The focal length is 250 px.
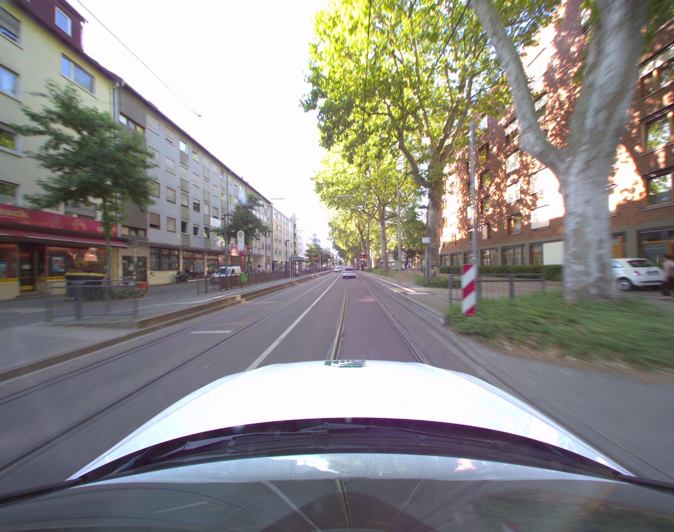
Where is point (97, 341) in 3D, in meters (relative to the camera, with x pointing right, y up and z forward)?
(-4.72, -1.47, 4.87)

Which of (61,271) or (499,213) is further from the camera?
(499,213)

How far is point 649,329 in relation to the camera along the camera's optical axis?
374cm

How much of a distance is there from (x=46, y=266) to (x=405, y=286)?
65.7ft

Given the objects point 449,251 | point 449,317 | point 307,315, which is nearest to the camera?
point 449,317

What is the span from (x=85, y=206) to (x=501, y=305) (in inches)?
775

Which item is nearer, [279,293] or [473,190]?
[473,190]

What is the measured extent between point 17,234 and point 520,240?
112 ft

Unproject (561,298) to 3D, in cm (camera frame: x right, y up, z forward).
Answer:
(483, -73, 553)

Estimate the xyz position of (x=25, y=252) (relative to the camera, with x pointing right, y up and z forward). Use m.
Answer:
(-16.94, 0.64, 13.53)

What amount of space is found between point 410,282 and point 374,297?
637 cm

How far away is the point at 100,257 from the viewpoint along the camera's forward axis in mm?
17380

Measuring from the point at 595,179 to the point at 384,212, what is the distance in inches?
1257

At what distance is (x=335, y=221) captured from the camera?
59.2 meters

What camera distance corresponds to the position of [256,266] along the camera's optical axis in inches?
1965

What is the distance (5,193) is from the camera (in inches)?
522

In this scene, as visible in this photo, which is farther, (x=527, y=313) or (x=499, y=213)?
(x=499, y=213)

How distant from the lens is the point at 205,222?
29.3 meters

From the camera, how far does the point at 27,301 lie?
1156 cm

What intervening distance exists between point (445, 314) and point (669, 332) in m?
3.15

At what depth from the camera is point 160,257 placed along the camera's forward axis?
22363 millimetres

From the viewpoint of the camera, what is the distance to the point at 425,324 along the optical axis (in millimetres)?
6206

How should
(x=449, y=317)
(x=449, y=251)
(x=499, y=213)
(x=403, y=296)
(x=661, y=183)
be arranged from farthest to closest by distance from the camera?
(x=449, y=251) > (x=499, y=213) > (x=661, y=183) > (x=403, y=296) > (x=449, y=317)
